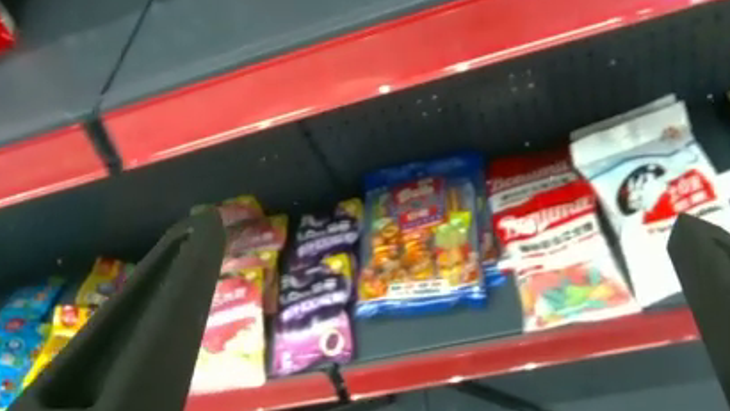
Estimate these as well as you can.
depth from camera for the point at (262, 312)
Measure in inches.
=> 29.8 in
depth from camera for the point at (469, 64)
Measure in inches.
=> 13.9 in
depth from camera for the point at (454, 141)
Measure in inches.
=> 31.2 in
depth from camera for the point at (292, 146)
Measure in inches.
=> 32.1 in
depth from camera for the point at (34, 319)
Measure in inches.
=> 37.1 in
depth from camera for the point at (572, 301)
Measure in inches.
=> 24.3 in
